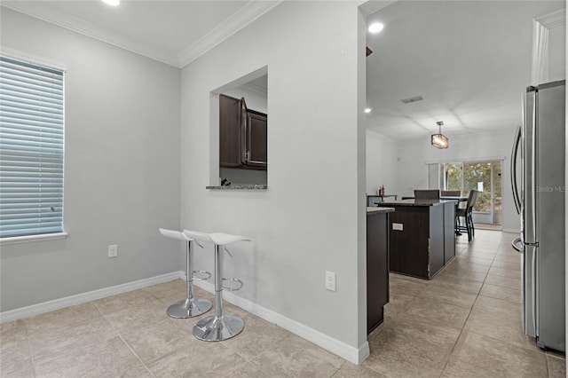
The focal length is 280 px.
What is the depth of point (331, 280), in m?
1.908
